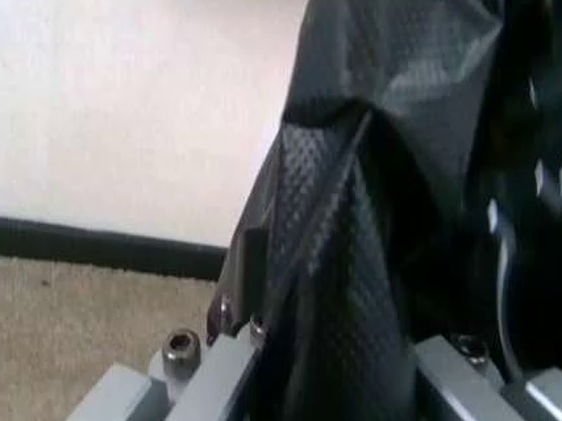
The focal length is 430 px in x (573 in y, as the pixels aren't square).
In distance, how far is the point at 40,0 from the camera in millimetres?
408

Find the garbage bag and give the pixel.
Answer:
[394,96]

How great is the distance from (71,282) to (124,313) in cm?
7.9

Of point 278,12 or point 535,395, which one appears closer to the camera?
point 535,395

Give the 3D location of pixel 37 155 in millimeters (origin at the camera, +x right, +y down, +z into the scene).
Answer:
(-291, -49, 491)

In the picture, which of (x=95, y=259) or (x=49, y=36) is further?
(x=95, y=259)

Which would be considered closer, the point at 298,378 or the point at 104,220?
the point at 298,378

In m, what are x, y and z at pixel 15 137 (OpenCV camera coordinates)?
(-0.307, -0.063, 0.472)

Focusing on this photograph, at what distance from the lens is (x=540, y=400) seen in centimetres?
7.7

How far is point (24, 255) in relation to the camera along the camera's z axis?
0.554 meters

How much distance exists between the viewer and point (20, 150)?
1.579 feet

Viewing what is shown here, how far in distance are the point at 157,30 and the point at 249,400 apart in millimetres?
429

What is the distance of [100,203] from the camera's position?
1.799 feet

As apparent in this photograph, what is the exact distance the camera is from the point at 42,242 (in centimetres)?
55.3

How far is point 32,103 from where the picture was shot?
18.01 inches

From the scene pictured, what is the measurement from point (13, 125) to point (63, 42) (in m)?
0.101

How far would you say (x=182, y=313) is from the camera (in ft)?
2.006

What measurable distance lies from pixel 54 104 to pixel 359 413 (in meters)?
0.491
